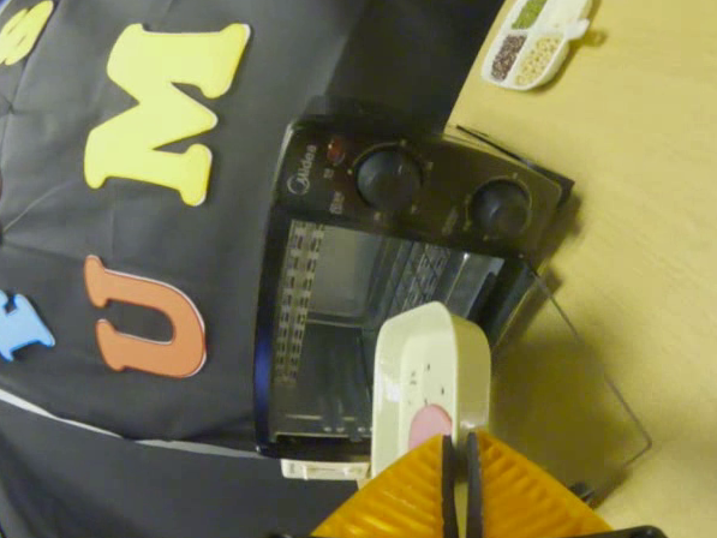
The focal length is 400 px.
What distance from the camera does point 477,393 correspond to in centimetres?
14.2

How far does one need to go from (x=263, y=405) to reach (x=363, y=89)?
55.6cm

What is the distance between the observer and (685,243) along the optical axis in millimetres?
151

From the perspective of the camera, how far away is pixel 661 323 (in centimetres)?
16.0

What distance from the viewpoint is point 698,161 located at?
14.3 cm

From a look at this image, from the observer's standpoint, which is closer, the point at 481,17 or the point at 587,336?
the point at 587,336

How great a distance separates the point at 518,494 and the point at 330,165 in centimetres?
19.2

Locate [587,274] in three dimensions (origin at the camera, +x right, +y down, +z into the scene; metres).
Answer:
(0.152, 0.003, 0.225)

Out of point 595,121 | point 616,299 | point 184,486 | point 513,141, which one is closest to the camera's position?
point 616,299

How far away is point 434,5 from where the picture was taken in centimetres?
50.1

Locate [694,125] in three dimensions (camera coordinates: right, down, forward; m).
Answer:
(0.183, -0.101, 0.143)

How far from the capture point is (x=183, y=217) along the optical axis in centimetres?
70.4

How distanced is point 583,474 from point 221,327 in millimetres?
803

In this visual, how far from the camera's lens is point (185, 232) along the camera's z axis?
28.35 inches

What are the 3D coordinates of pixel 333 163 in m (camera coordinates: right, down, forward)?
(-0.016, -0.065, 0.206)

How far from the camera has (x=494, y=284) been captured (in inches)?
10.72

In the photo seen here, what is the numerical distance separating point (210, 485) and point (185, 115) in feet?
2.886

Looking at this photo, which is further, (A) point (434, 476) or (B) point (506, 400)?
(B) point (506, 400)

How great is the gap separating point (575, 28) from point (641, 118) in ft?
0.439

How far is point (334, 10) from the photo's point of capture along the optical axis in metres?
0.506

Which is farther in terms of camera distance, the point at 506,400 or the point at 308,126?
the point at 506,400

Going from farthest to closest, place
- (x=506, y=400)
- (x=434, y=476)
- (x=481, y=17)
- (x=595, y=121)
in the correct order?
1. (x=481, y=17)
2. (x=506, y=400)
3. (x=595, y=121)
4. (x=434, y=476)

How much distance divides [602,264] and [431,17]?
571 millimetres
